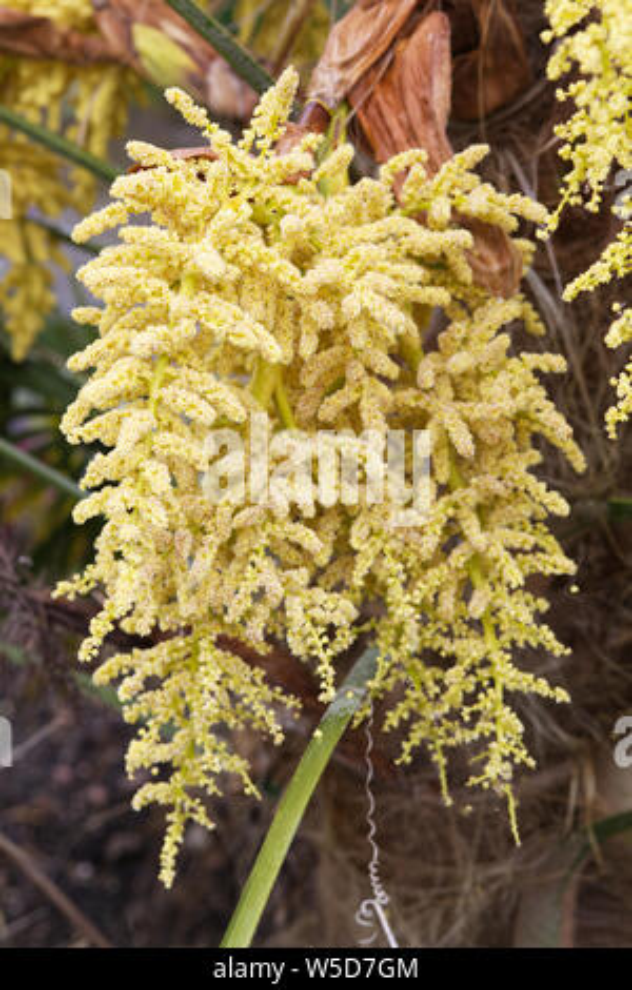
Q1. Say the depth of the thick green stem located at (x=298, y=801). Report lengths in cm.
A1. roughly 74.4 centimeters

